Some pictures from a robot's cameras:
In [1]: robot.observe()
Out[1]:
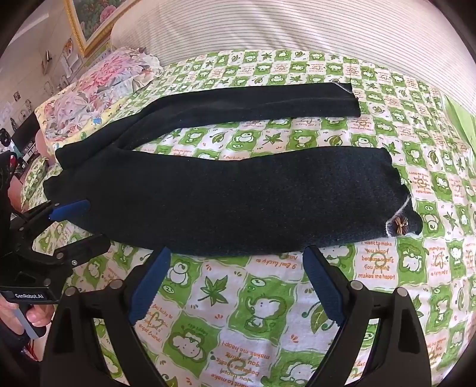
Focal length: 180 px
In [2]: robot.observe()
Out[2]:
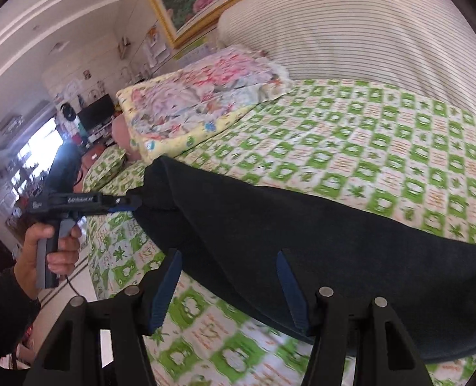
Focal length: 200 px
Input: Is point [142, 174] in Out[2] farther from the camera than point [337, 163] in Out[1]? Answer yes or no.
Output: yes
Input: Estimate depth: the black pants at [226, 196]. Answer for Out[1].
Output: about 0.176 metres
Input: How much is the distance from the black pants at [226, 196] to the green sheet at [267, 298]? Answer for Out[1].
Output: about 0.100 metres
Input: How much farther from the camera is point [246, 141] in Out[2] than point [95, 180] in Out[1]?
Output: 0.169 metres
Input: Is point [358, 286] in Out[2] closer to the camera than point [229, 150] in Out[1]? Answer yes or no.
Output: yes
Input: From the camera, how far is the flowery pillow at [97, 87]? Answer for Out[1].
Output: about 0.371 metres
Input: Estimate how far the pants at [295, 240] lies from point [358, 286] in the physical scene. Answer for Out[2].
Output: about 0.079 metres
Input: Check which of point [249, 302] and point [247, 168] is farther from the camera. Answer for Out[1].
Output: point [247, 168]
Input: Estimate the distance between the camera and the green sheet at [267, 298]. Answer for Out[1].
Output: about 0.112 metres
